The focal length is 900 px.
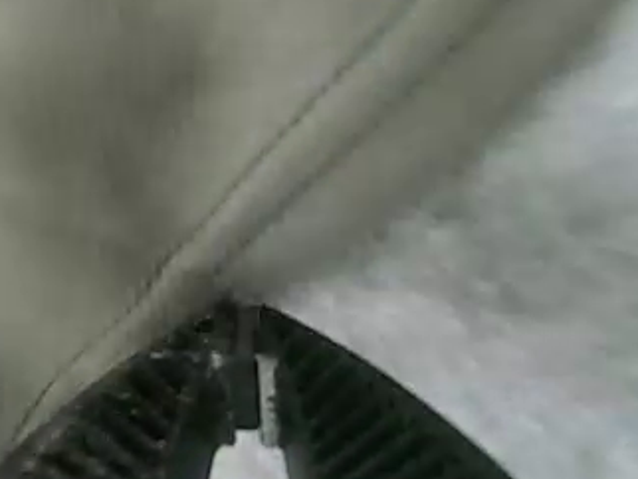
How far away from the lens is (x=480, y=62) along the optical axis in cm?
11.5

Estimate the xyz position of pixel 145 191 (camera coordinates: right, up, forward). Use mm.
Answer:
(-25, 7, 130)

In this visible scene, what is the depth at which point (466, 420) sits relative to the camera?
5.85 inches

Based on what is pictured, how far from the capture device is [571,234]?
0.420 feet

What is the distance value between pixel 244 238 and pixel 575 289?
0.161 ft

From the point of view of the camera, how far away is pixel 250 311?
133 millimetres

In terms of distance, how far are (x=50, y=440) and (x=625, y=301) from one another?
8.3 centimetres

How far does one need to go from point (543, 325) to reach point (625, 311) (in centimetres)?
1.2

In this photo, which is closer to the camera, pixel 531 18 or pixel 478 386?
pixel 531 18

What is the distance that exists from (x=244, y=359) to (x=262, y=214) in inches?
0.81

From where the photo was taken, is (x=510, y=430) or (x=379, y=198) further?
(x=510, y=430)

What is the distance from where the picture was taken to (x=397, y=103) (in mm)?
117

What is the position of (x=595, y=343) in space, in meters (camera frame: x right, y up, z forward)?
(0.042, -0.016, 0.138)

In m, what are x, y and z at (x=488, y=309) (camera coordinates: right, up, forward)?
(0.026, -0.011, 0.136)

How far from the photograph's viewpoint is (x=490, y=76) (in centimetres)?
11.7

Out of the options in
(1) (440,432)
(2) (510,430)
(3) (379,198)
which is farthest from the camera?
(2) (510,430)

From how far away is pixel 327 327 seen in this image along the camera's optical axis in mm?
141

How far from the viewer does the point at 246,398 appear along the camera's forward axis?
12.5 centimetres

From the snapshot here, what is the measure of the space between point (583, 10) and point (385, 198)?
36 millimetres

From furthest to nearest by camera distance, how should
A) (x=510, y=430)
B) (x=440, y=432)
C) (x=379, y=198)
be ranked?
(x=510, y=430) → (x=379, y=198) → (x=440, y=432)

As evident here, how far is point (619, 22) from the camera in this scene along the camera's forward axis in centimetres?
11.1

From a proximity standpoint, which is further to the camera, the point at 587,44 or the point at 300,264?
the point at 300,264

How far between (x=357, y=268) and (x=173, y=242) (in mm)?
28
